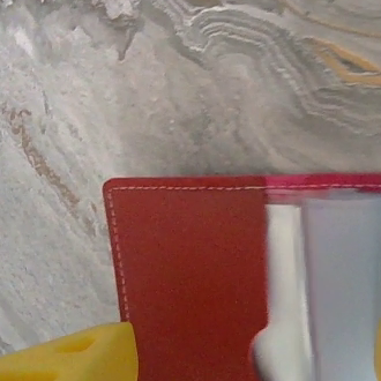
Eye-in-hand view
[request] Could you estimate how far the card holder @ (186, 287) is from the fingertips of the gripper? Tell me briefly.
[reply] The Euclidean distance from the gripper fingertips to the card holder @ (186, 287) is 0.053 m.
